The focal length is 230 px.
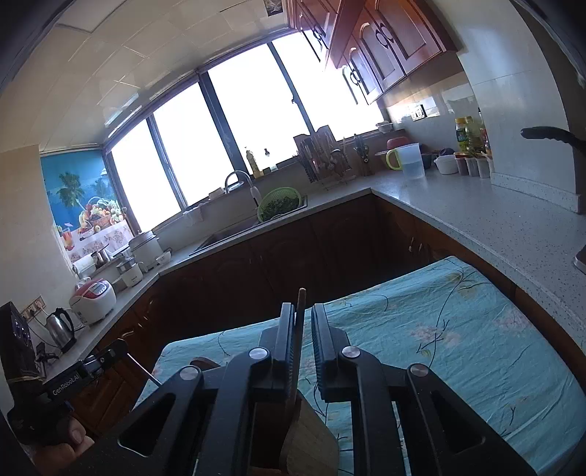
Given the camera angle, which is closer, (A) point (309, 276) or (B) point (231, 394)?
(B) point (231, 394)

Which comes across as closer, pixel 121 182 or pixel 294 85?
pixel 294 85

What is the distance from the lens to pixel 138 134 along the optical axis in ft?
5.072

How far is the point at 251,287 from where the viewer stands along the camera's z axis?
1317mm

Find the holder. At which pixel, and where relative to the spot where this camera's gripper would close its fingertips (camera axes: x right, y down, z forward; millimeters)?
(311, 439), offset (10, 116, 5)

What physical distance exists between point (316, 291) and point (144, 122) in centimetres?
214.7

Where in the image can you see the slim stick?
(301,308)

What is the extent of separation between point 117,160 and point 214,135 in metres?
1.157

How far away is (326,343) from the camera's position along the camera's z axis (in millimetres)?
84

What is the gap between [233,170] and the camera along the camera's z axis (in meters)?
1.725

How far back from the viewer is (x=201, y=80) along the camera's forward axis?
139.4 cm

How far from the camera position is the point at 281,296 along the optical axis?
4.386 feet

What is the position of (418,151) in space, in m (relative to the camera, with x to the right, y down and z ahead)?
(0.559, -0.460, 0.865)

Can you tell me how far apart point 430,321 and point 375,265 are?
3.226 ft

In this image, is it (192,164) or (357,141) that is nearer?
(357,141)

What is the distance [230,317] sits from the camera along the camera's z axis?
1404 mm

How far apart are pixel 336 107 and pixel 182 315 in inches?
77.30

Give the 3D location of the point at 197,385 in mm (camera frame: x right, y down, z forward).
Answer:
(-33, 45, 59)

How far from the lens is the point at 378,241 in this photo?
1.194 metres
